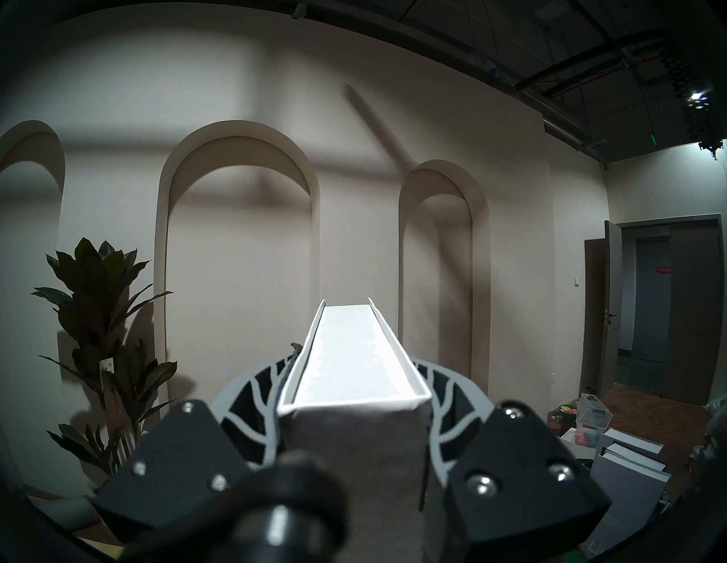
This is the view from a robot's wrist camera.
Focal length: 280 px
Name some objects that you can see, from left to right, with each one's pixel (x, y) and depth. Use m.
- green potted plant: [124, 384], 1.040 m
- clear plastic container: [585, 436], 1.424 m
- clear plastic container: [592, 414], 1.599 m
- gray door: [596, 252], 2.947 m
- gray door: [608, 369], 2.751 m

